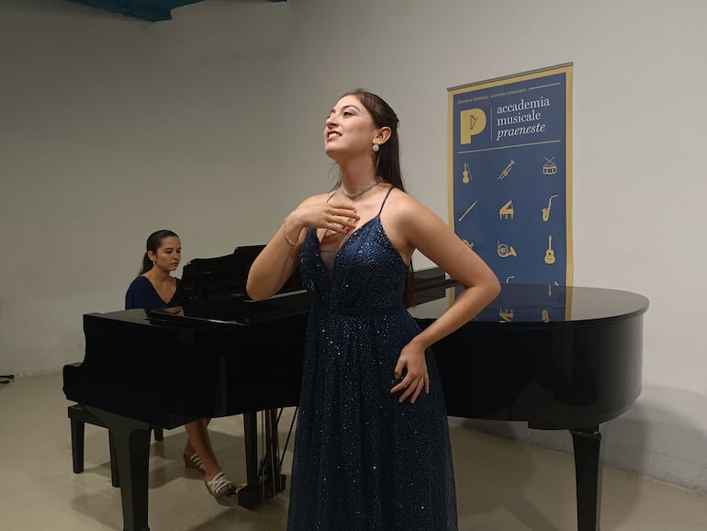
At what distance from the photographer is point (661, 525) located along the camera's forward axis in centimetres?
261

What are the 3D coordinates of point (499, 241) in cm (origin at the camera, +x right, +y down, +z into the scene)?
(84, -14, 358)

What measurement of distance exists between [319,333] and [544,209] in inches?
83.2

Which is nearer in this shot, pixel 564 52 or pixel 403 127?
pixel 564 52

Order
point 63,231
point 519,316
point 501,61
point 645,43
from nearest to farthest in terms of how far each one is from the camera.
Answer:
point 519,316 → point 645,43 → point 501,61 → point 63,231

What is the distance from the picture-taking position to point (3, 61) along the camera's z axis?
15.7 feet

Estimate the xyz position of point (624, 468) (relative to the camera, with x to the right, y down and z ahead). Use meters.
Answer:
(1.38, 1.03, 3.17)

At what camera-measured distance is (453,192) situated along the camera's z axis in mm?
3797

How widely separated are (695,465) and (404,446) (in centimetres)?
208

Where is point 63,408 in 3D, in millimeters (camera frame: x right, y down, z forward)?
(-1973, 972, 4258)

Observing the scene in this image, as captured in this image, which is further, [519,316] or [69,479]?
[69,479]

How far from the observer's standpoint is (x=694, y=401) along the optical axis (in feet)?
9.56

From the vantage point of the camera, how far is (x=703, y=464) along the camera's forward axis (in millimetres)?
2895

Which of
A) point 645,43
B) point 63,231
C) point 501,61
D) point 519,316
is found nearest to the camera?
point 519,316

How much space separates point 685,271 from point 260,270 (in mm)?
2172

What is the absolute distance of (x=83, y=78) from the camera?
5062 mm

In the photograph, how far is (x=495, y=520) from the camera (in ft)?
8.70

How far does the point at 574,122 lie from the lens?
10.5 feet

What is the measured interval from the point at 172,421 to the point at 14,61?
407 cm

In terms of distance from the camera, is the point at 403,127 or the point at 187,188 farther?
the point at 187,188

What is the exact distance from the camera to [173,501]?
284cm

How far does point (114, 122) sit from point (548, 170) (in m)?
3.60

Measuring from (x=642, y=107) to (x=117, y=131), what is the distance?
4.02 meters
